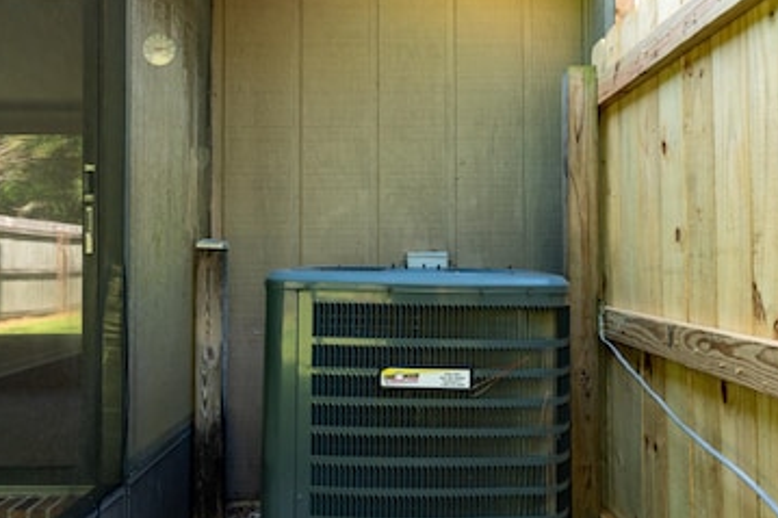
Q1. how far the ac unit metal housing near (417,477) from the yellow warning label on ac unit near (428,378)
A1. 0.23 m.

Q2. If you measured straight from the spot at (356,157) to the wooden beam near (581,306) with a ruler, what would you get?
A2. 1.11 m.

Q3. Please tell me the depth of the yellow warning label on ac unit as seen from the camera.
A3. 1.81 m.

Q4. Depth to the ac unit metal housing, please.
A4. 1.82 m.

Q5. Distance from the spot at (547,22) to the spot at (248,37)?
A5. 1.17 m.

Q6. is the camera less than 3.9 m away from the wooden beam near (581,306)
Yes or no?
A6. Yes.

